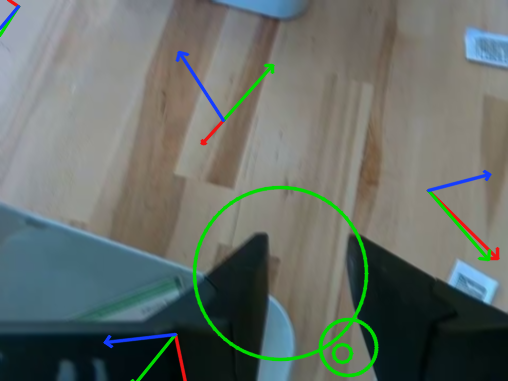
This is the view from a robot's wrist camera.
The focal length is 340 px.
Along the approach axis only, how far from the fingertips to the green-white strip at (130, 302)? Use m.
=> 0.085 m.
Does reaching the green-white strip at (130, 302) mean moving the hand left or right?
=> Left.
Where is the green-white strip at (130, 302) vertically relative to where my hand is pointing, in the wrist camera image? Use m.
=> 0.084 m down.
